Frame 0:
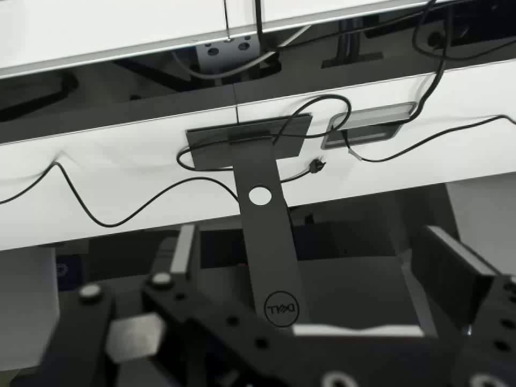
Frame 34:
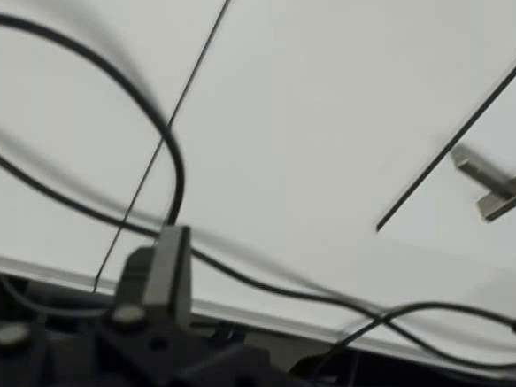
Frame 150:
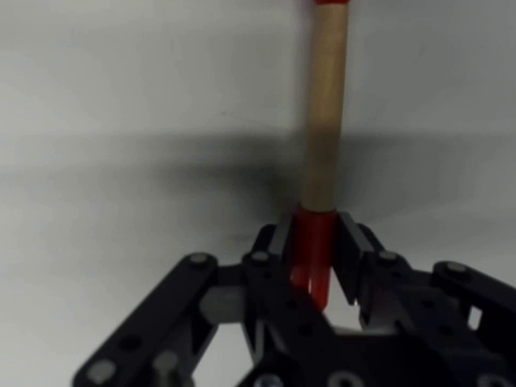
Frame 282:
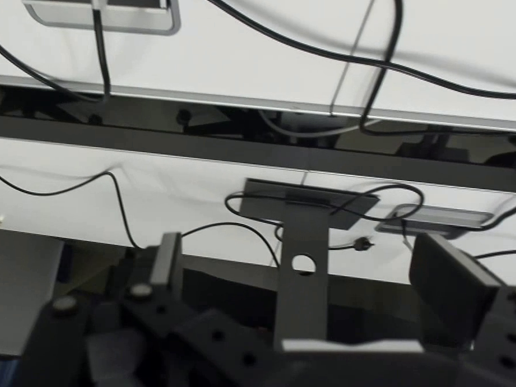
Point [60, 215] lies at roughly 1057mm from the camera.
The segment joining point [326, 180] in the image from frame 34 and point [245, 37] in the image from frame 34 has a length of 142mm.
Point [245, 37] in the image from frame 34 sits 388mm from the camera.
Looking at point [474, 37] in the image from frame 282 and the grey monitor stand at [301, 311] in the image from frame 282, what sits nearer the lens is point [474, 37] in the image from frame 282.
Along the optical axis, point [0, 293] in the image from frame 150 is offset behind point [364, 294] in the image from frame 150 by 23mm.
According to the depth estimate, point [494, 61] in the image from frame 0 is 654mm from the camera.
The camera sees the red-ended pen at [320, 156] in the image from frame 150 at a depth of 153mm.
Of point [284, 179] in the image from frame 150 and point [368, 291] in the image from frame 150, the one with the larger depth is point [284, 179] in the image from frame 150.
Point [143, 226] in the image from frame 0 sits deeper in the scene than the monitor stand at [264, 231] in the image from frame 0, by 571mm.
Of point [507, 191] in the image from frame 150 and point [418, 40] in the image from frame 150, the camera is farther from point [507, 191] in the image from frame 150.
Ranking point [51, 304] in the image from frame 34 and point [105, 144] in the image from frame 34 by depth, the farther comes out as point [51, 304] in the image from frame 34.
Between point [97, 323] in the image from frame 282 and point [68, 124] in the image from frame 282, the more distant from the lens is point [68, 124] in the image from frame 282.
